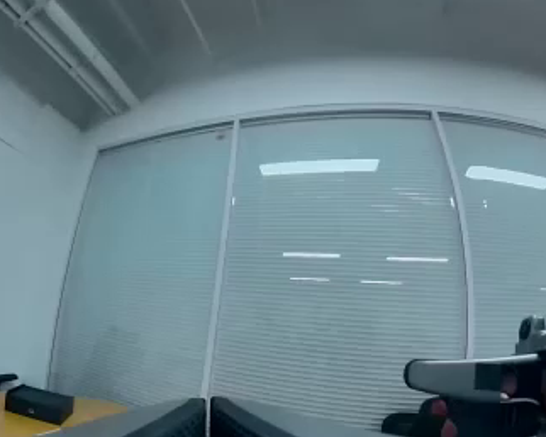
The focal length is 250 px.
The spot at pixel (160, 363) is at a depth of 1.08 metres.
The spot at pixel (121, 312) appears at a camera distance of 1.22 metres.
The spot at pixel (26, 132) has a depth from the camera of 1.33 metres.
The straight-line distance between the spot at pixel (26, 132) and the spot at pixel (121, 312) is 1.52 metres.
